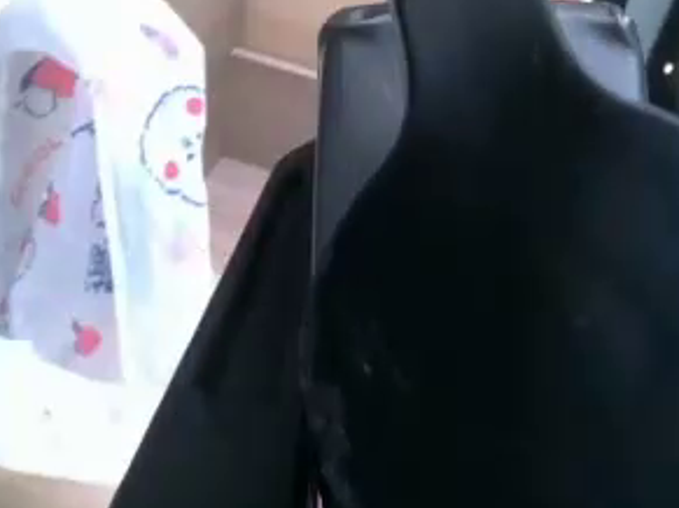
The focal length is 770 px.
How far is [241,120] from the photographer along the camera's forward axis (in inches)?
34.00

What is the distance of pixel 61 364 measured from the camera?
505mm

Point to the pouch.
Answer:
(544, 278)

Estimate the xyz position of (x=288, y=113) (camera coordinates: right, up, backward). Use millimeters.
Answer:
(-56, 158, -843)

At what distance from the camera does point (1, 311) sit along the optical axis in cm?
50.8

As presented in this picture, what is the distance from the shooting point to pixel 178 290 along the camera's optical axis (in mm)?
481

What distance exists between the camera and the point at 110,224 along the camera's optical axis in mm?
468

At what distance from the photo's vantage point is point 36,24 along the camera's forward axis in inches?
16.70

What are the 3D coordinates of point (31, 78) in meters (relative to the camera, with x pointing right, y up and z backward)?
(-0.187, 0.108, -0.467)

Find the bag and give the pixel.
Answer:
[10, 161]

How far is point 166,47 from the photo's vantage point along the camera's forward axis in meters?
0.429

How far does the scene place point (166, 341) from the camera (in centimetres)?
49.0
